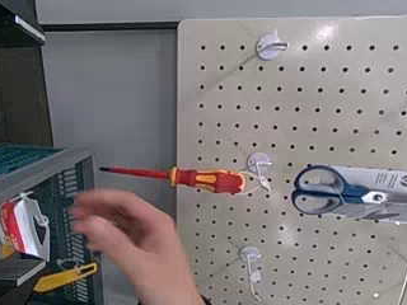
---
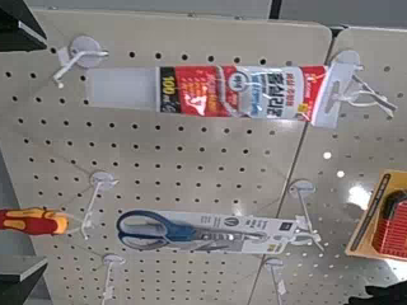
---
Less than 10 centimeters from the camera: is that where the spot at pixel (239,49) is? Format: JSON {"estimate": false}
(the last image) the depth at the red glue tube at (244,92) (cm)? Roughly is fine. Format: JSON {"estimate_cm": 21}
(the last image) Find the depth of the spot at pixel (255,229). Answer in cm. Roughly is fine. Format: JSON {"estimate_cm": 32}
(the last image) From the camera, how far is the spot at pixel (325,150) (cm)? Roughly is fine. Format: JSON {"estimate_cm": 38}
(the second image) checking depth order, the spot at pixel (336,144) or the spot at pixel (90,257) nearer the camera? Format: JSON {"estimate": "spot at pixel (336,144)"}
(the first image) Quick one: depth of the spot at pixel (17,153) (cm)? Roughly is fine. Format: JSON {"estimate_cm": 37}
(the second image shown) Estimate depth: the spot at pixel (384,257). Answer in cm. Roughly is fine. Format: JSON {"estimate_cm": 36}
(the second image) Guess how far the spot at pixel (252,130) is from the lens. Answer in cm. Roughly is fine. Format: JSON {"estimate_cm": 35}
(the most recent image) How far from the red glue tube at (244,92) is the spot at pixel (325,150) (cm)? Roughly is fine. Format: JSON {"estimate_cm": 21}
